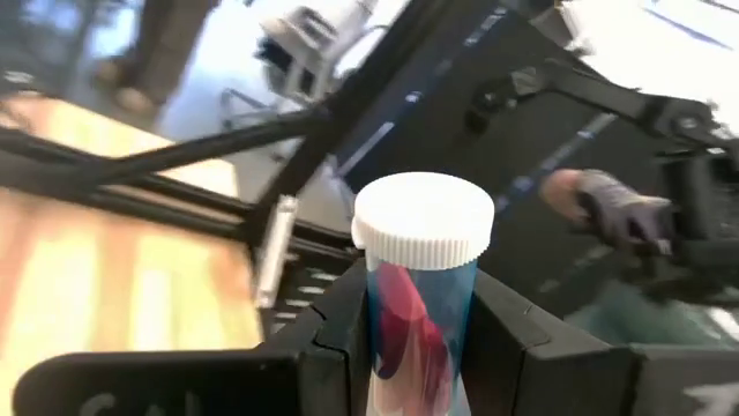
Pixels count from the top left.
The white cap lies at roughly 0.07 m from the camera.
